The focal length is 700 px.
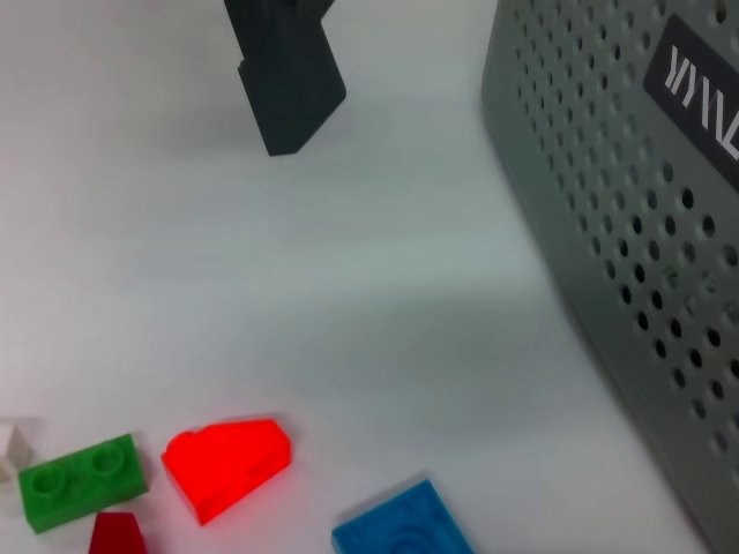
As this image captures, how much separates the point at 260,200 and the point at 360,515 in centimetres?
13.1

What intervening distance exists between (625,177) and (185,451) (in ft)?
0.484

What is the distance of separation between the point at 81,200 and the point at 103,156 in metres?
0.026

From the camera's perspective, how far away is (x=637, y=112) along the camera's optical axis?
0.195m

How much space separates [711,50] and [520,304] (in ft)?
0.369

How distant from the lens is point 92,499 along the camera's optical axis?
0.188m

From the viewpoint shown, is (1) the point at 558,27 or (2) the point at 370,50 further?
(2) the point at 370,50

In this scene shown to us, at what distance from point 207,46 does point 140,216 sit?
115 millimetres

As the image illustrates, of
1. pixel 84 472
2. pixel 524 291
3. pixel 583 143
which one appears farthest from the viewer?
pixel 524 291

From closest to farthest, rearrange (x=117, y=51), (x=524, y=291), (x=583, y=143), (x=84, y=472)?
(x=84, y=472) → (x=583, y=143) → (x=524, y=291) → (x=117, y=51)

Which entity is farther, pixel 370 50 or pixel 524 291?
pixel 370 50

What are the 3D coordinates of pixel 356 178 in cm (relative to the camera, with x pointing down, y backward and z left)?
(-4.3, -28.9, 0.8)

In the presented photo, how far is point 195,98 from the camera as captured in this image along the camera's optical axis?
31.3 centimetres

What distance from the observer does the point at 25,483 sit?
0.620 ft

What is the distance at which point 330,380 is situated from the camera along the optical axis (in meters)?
0.227

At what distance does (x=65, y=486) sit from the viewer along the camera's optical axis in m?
0.189

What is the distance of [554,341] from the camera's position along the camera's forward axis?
246mm

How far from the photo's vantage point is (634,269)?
0.206 meters

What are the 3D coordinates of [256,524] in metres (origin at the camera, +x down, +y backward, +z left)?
(0.068, -0.196, 0.033)

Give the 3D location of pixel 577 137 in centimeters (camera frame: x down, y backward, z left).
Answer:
(-4.7, -22.8, -6.5)

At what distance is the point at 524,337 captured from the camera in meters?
0.245

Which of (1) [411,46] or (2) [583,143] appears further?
(1) [411,46]

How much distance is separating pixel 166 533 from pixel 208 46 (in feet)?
0.768
